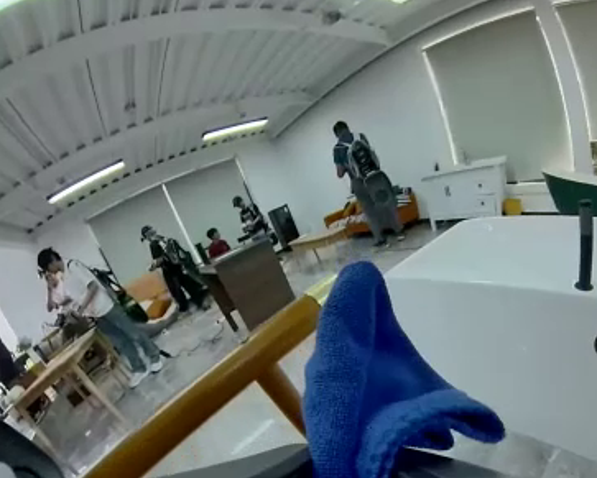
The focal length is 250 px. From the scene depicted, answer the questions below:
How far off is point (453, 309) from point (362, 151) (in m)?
2.760

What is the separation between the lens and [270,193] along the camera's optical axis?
594.2 cm

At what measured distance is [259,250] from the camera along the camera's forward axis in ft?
6.300

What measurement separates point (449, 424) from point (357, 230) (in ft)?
14.570

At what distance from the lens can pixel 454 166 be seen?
293.6 cm

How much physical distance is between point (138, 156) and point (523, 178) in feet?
18.553

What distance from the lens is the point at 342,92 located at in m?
4.180

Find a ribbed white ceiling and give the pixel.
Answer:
(237,46)

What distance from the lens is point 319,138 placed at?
4.930 meters

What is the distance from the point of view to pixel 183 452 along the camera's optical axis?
1075mm

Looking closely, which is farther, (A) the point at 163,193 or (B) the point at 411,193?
(A) the point at 163,193

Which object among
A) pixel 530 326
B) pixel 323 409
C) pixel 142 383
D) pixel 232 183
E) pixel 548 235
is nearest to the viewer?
pixel 323 409

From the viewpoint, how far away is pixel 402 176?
152.20 inches

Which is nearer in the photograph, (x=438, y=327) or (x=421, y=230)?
(x=438, y=327)

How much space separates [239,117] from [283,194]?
6.648ft

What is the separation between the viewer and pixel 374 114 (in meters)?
3.891

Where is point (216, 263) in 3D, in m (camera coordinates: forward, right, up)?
(1.769, -0.575, -0.153)

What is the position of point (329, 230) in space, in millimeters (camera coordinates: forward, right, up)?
(3504, 419, 120)
